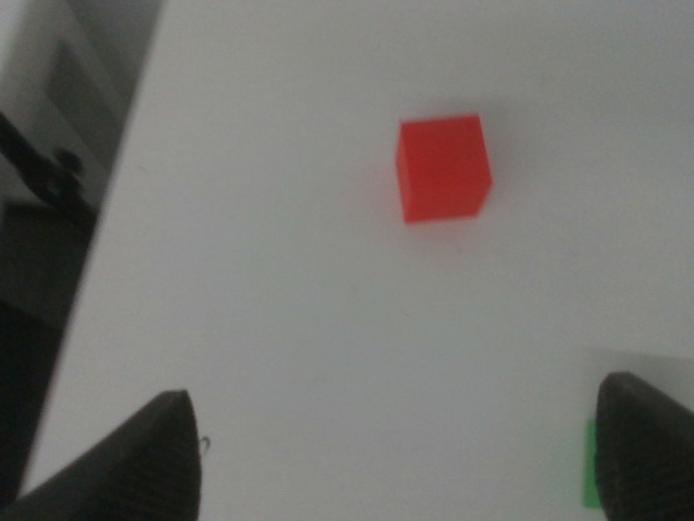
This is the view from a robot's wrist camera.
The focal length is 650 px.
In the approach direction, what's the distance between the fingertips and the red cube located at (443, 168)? around 27.8 centimeters
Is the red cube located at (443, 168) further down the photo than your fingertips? no
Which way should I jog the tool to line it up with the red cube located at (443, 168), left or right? right
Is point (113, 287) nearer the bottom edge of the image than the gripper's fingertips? no
